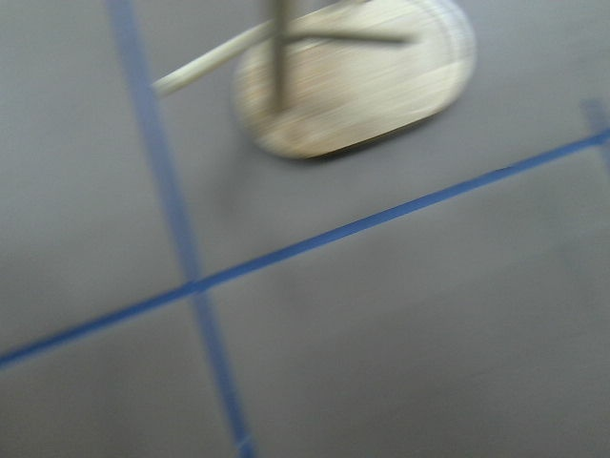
Prompt: What depth does the camera see the spot at (x=71, y=15) at? Use mm. Roughly is fine. Just the number.
Response: 420

Prompt: Estimate depth: the spot at (x=418, y=358). Use mm. Roughly is fine. Just the number.
Response: 384

Prompt: Estimate the camera's range to the spot at (x=519, y=167). Use mm. Roughly is fine. Just the number.
Response: 413

Prompt: The spot at (x=325, y=322) is how far from the camera? Use mm. Roughly is fine. Just the number.
Response: 386

Prompt: I want to know how far the spot at (x=84, y=403) is from the camera. Use mm. Roughly is fine. Just the number.
Response: 366

